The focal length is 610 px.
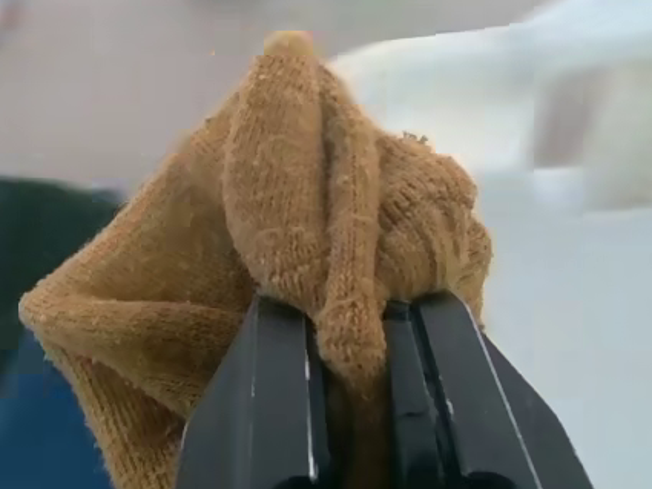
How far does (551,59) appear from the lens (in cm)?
20.0

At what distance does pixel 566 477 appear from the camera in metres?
0.061

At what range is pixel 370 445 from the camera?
0.068m

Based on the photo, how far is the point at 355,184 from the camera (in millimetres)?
84

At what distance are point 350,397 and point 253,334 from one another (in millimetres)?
14

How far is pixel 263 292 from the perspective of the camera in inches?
3.14

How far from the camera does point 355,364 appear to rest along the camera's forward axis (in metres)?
0.068

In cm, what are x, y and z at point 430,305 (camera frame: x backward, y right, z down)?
(-7.9, 1.3, 0.8)

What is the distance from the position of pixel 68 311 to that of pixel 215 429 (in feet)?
0.150

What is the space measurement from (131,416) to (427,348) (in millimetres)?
51

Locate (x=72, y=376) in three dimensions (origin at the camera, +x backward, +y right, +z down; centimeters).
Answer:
(-9.8, -4.2, 2.2)

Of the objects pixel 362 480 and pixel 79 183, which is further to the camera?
pixel 79 183

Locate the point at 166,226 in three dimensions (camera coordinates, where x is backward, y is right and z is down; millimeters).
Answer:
(-104, -28, -3)

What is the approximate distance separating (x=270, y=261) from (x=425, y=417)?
27 millimetres

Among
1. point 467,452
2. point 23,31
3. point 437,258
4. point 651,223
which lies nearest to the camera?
point 467,452

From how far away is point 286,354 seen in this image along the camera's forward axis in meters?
0.068

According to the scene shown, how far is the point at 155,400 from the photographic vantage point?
3.75 inches

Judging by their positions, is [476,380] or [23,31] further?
[23,31]

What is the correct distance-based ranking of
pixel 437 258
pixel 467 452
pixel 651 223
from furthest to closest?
1. pixel 651 223
2. pixel 437 258
3. pixel 467 452

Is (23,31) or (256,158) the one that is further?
(23,31)

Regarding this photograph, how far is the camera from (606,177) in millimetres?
254

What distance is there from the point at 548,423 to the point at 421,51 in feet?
0.513

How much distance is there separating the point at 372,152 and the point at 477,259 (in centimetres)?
2.3
